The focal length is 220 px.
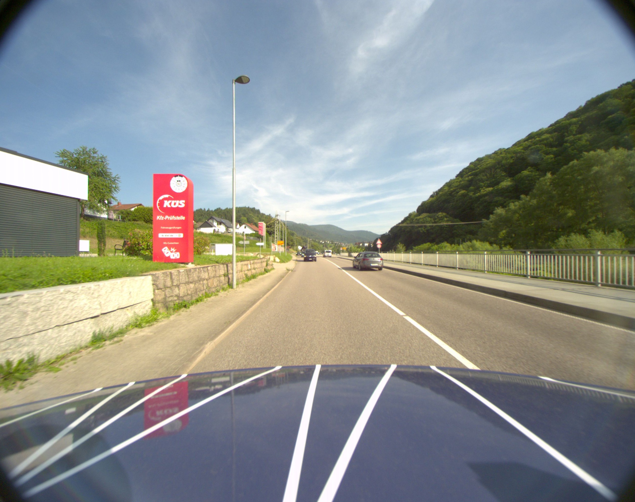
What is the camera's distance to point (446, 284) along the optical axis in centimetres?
1001

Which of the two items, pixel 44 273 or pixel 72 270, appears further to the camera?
pixel 72 270

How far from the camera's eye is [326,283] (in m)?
11.3

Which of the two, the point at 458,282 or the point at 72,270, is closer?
the point at 72,270

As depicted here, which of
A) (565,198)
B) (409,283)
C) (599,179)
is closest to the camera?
(409,283)

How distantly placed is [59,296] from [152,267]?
381 centimetres

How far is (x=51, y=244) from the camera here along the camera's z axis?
764cm

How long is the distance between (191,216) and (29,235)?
4.93 meters

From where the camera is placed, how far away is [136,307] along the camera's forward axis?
14.6 feet

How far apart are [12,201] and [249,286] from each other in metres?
7.63

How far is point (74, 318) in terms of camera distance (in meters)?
3.31

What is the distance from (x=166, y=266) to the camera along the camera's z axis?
750cm

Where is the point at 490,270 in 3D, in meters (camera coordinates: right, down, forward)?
(8.72, 0.87, 11.35)

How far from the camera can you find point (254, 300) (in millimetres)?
7304

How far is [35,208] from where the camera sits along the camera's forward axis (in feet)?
23.9

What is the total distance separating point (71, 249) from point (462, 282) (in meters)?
15.3

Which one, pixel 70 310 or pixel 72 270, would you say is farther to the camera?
pixel 72 270

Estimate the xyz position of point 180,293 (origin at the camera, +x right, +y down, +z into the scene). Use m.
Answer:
(-3.59, 1.03, 5.79)

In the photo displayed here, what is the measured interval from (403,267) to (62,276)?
60.5ft

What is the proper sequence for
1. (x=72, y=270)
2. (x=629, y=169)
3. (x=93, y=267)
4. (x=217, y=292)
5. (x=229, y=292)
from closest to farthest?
1. (x=72, y=270)
2. (x=93, y=267)
3. (x=217, y=292)
4. (x=229, y=292)
5. (x=629, y=169)

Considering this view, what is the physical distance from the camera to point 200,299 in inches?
265

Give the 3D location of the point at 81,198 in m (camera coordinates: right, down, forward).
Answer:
(-8.90, -2.06, 8.37)

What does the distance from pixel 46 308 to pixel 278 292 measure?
6.62 meters
